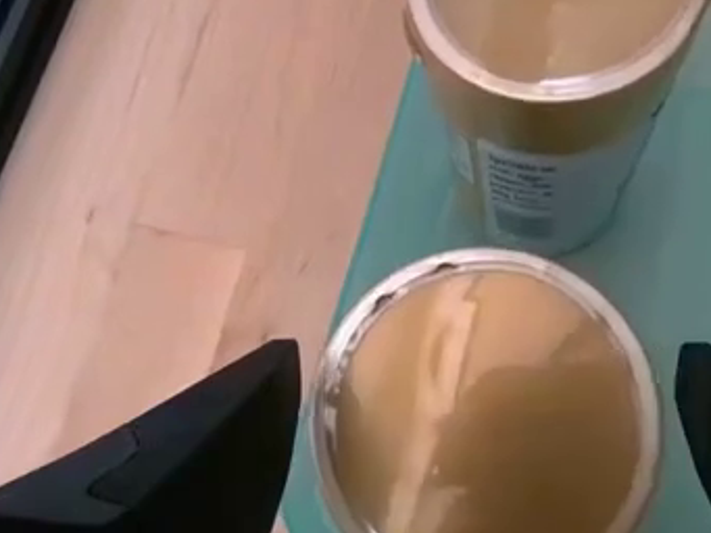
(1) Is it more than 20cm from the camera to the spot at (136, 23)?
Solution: Yes.
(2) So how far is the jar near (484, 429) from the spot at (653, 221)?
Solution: 14.3cm.
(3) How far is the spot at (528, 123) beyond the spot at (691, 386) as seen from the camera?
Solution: 2.9cm.
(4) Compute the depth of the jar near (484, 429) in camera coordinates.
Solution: 10.6cm.
